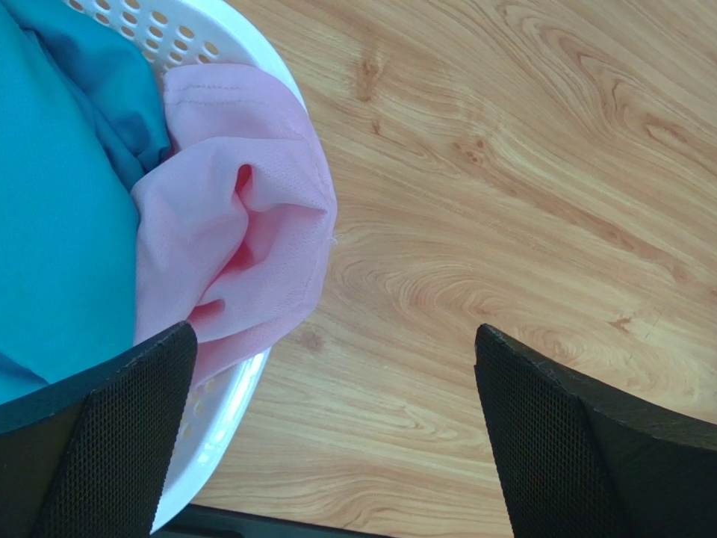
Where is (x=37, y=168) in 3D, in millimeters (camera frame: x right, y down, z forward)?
(-123, -38, 179)

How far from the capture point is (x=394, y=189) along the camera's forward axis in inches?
12.56

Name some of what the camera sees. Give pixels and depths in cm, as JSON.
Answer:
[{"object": "pink t-shirt", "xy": [240, 241], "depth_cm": 19.0}, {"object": "white laundry basket", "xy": [228, 409], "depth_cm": 20.3}]

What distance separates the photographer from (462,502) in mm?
360

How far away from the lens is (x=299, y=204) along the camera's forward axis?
0.170 m

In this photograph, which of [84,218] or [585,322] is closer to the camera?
[84,218]

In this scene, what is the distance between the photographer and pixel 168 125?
0.722 feet

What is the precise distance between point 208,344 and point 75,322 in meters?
0.053

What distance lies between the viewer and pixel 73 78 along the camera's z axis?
0.696 feet

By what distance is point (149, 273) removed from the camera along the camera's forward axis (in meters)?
0.194

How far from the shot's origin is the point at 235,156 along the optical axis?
0.524 feet

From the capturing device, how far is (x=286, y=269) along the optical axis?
183 millimetres

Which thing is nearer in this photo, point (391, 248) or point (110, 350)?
point (110, 350)

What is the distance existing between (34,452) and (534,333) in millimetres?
353

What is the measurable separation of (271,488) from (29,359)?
177 mm

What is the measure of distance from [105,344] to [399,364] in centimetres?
19.4

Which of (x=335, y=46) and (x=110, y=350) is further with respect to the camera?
(x=335, y=46)

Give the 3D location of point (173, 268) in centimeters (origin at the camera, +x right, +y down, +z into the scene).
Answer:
(-7.5, 0.0, 19.2)
